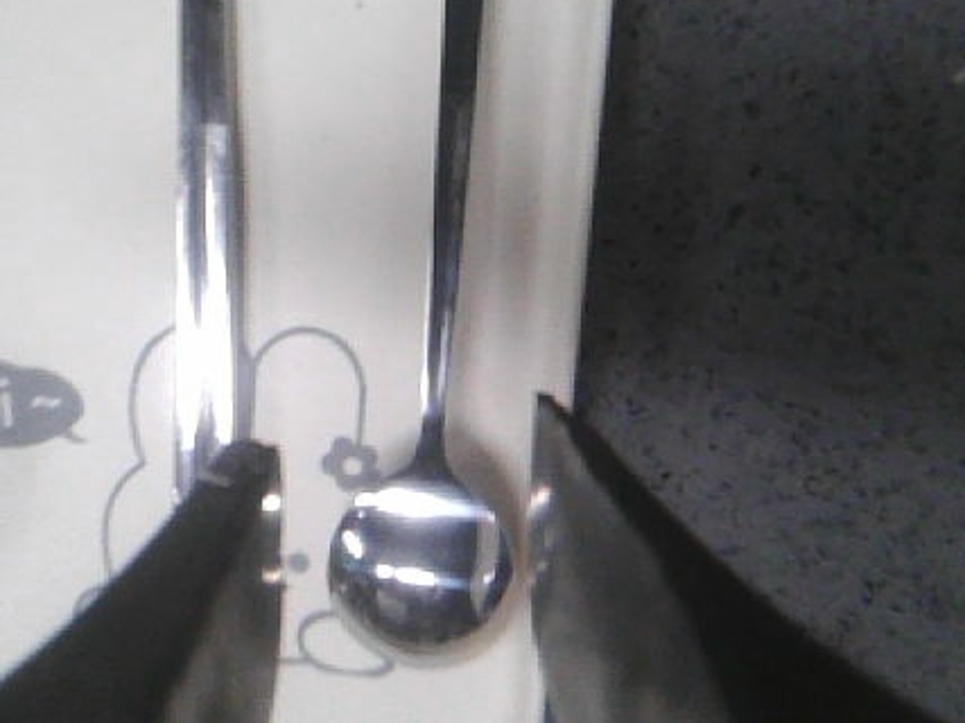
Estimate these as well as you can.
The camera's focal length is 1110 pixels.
(1) What distance lies between the white plate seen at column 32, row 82 and the tips of the gripper?
Solution: 5.3 inches
(2) Work out where to send the fingers, relative to themselves, to reach the spoon seen at column 421, row 556.
Solution: right by 0.1 inches; down by 2.6 inches; forward by 3.1 inches
